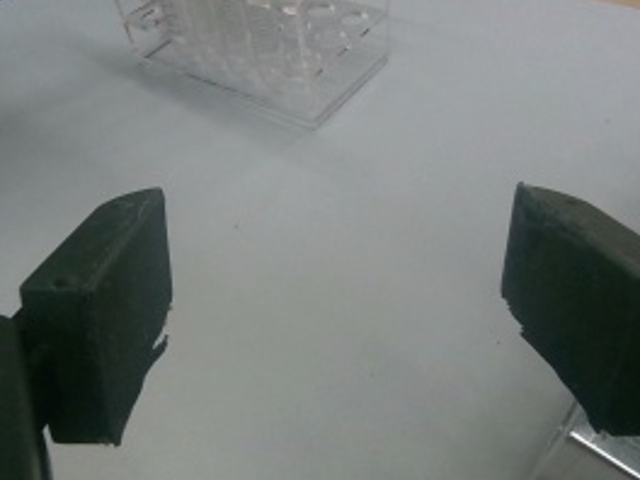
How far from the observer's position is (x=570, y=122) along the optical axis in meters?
0.279

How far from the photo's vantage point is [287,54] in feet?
0.890

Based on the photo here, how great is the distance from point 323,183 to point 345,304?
0.241 ft

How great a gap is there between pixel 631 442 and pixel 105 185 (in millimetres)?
257

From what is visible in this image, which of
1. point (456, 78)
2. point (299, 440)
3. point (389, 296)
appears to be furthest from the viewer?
point (456, 78)

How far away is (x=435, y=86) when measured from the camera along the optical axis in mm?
310

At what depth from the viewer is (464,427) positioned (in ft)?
0.603

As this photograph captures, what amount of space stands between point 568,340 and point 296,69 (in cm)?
22.2

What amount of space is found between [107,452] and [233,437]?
0.151ft

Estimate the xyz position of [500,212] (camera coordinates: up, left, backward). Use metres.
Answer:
(0.013, -0.083, -0.244)

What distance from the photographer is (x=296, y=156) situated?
0.282 metres

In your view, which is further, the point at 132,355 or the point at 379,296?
the point at 379,296

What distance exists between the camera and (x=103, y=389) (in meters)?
0.071

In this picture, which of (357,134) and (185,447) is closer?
(185,447)

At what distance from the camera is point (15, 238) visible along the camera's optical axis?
260 mm

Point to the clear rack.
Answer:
[272, 20]

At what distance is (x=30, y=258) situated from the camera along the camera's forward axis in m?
0.251

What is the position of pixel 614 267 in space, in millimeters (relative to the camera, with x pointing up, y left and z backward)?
(-4, -41, -74)
